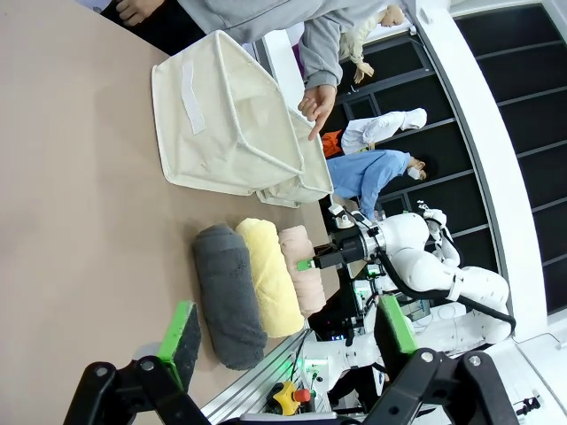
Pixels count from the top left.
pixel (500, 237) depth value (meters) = 3.34
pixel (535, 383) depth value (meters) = 2.14
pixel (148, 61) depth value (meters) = 0.47
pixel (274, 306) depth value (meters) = 0.55
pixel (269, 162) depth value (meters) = 0.51
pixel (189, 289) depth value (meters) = 0.43
